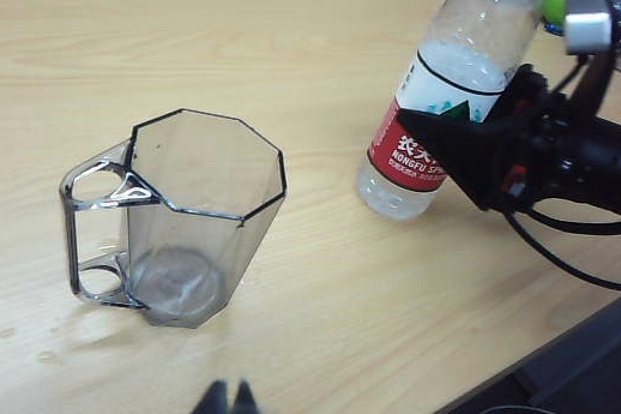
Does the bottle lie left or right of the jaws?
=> Right.
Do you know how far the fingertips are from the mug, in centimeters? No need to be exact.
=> Something like 16 centimeters.
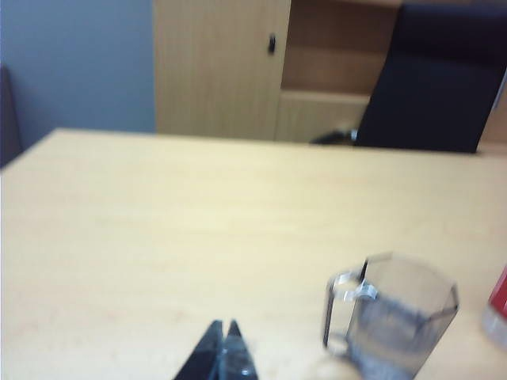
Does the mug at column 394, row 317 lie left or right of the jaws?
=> Right.
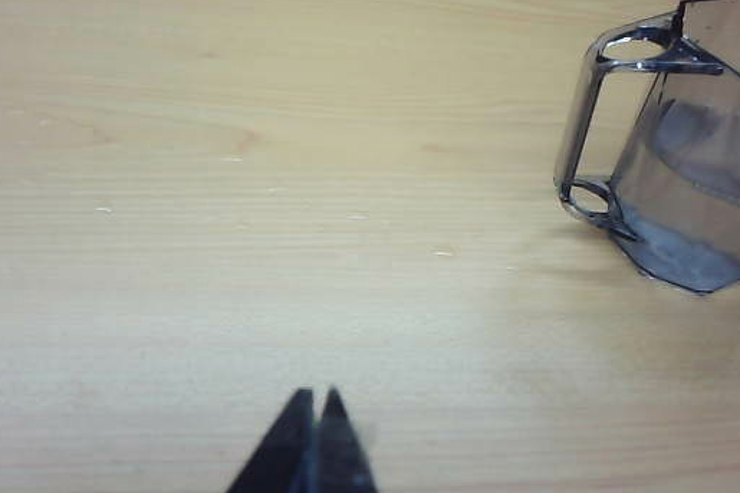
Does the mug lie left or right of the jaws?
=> Right.
